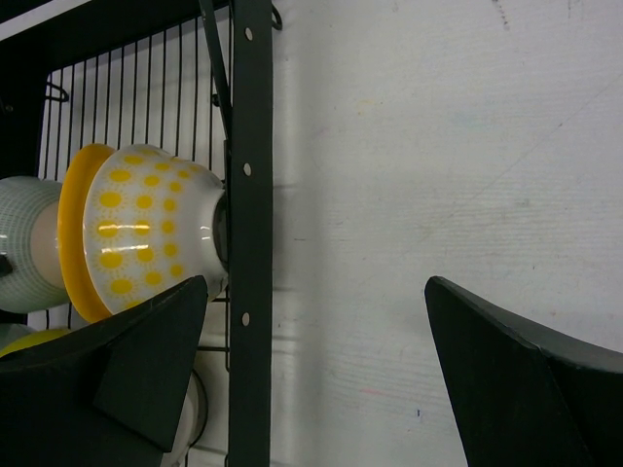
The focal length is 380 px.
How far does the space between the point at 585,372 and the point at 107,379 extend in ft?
0.29

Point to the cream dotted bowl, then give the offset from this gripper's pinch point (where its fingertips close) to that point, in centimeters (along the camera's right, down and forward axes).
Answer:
(145, 218), offset (-9.1, -2.9, 5.3)

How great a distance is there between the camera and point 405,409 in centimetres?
24.6

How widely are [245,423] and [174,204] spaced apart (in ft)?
0.44

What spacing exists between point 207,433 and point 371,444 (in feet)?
0.44

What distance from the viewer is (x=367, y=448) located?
254 millimetres

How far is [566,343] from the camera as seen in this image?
81 millimetres

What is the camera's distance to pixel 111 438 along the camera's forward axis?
0.08m

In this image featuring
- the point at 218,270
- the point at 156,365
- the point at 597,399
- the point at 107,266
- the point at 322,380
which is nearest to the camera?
the point at 597,399

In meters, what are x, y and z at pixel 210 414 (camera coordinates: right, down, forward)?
(-0.086, 0.140, 0.303)

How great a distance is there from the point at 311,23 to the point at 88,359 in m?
0.30

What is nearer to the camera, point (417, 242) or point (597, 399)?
point (597, 399)

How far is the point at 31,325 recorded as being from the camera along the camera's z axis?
1.270ft

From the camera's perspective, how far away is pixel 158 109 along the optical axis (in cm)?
36.0

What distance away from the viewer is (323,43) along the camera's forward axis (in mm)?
295

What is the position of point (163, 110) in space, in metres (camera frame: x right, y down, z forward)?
(-0.146, -0.121, 0.356)

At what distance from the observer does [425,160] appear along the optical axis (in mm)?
255

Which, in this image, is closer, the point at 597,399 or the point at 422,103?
the point at 597,399
